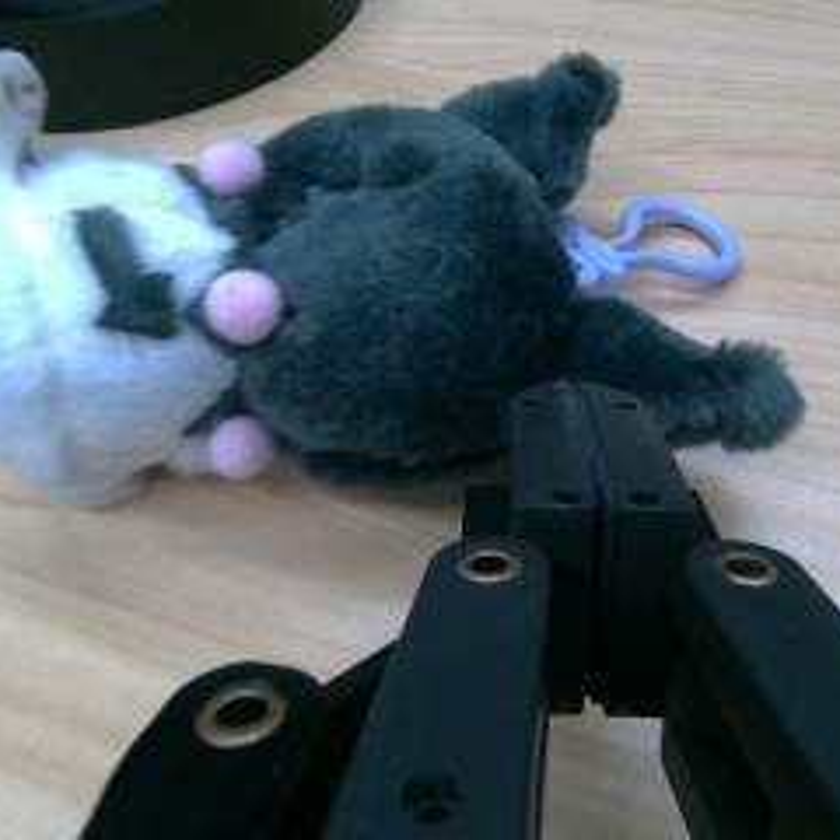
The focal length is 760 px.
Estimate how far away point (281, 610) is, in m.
0.127
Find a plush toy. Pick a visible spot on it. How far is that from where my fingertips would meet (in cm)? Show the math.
Where the fingertips would meet: at (569, 464), depth ≈ 11.2 cm
Plush toy: at (295, 302), depth ≈ 11.1 cm
Forward = object depth - fingertip depth = 11.1 - 11.2 = -0.1 cm
Right of the fingertips ≈ -4.0 cm
Down from the fingertips ≈ -2.4 cm
Distance = √(forward² + right² + down²) = √((-0.1)² + (-4.0)² + (-2.4)²) = 4.7 cm
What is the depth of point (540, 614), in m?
0.065
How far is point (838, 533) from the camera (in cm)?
13.1
